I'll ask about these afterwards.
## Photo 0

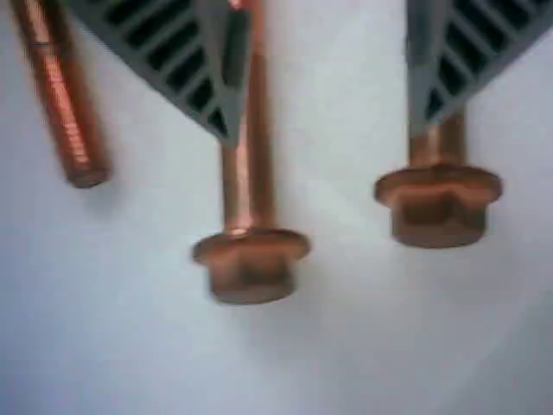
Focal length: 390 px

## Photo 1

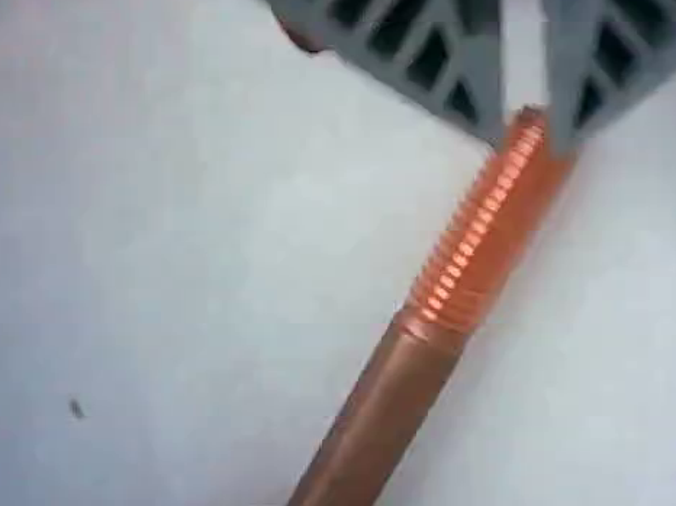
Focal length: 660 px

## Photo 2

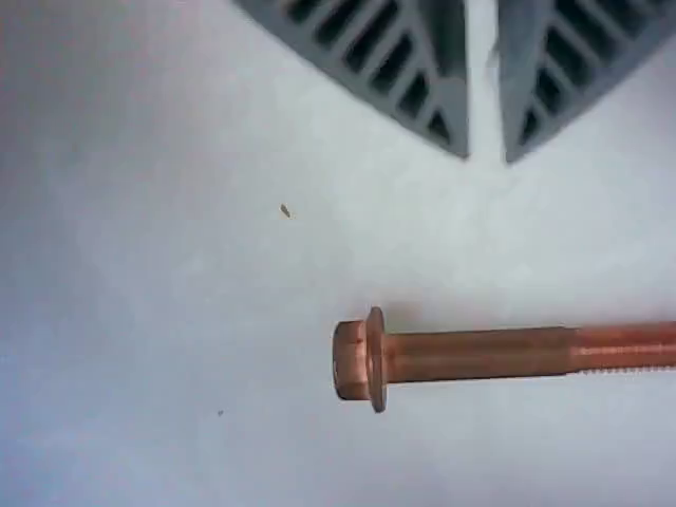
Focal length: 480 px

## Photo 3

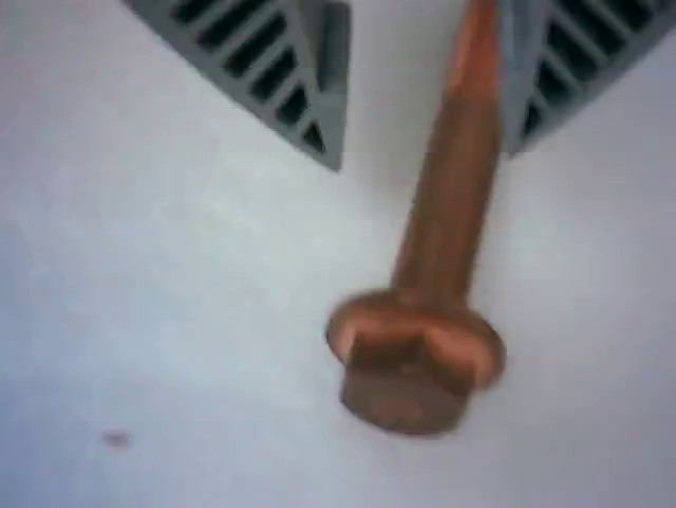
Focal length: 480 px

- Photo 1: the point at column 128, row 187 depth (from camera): 6.7 inches
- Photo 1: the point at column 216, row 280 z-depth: 6.6 inches
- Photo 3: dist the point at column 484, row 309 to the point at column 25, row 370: 6.7 inches
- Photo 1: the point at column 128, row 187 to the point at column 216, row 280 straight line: 1.3 inches
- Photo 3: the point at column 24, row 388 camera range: 7.4 inches
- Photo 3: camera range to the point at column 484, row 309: 5.9 inches
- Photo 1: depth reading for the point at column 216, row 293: 6.6 inches
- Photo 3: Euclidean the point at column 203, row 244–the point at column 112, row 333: 2.1 inches
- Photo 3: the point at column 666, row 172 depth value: 5.0 inches
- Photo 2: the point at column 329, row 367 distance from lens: 6.6 inches
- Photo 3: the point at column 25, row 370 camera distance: 7.2 inches
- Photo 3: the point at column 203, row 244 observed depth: 6.0 inches
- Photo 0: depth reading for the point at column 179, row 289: 5.9 inches
